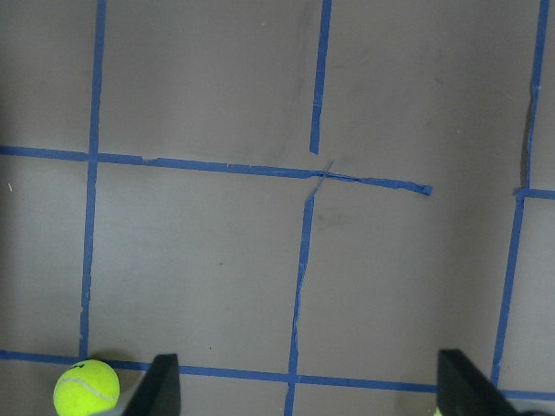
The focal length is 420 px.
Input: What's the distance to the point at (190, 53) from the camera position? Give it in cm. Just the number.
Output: 45.9
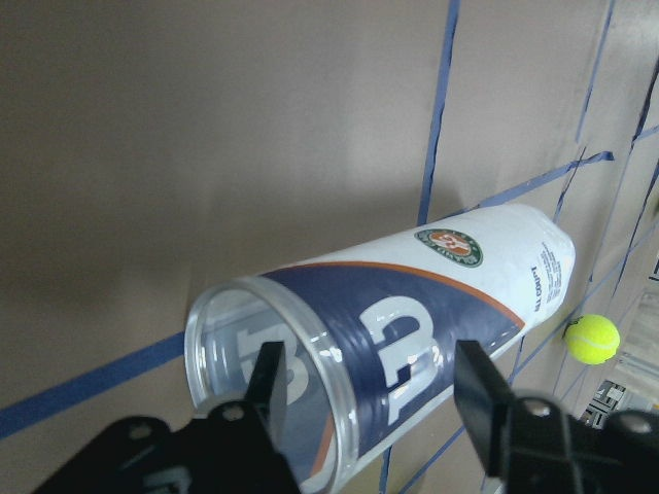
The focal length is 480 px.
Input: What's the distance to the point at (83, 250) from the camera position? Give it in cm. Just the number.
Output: 13.4
